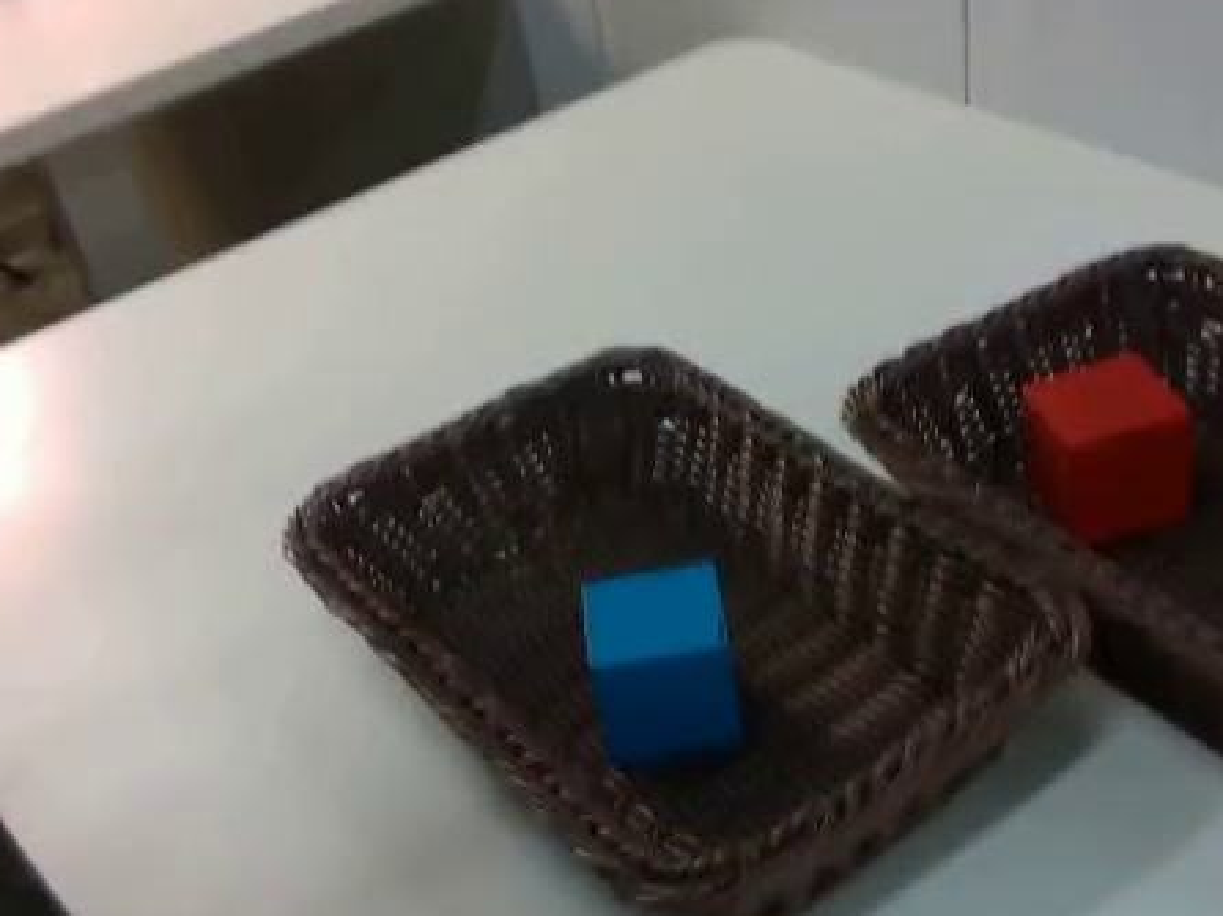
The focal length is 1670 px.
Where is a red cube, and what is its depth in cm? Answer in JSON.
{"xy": [1106, 429], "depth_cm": 63.4}
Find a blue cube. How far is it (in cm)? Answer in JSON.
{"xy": [656, 623], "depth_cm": 58.8}
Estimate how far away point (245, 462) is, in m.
0.817
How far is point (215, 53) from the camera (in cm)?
124.7
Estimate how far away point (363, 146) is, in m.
1.537
